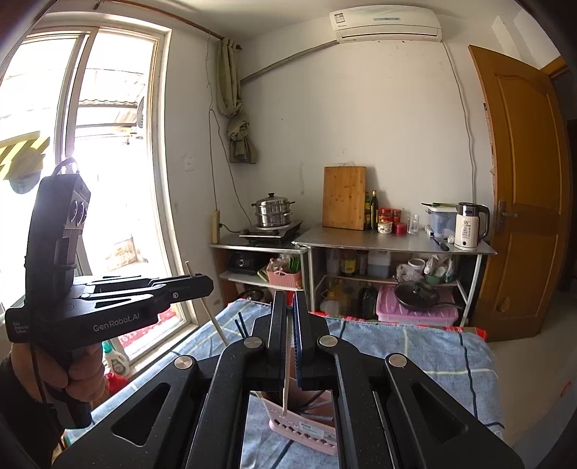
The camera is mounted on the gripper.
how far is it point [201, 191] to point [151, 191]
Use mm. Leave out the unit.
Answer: 352
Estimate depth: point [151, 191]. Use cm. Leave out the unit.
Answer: 121.9
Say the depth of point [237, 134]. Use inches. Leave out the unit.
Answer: 62.7
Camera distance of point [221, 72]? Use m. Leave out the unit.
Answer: 1.313
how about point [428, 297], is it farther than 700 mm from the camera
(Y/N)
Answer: Y
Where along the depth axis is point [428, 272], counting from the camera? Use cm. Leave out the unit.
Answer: 124.5
